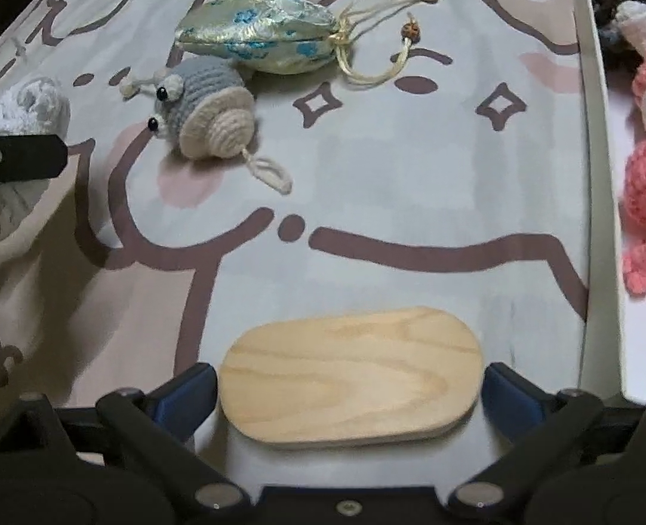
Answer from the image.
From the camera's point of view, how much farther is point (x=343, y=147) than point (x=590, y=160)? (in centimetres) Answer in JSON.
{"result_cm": 3.8}
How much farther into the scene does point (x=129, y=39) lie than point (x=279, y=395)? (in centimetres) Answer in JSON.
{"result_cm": 18.3}
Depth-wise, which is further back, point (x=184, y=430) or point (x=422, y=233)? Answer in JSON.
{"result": "point (x=422, y=233)"}
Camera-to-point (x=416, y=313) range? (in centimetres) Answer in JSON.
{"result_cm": 13.4}
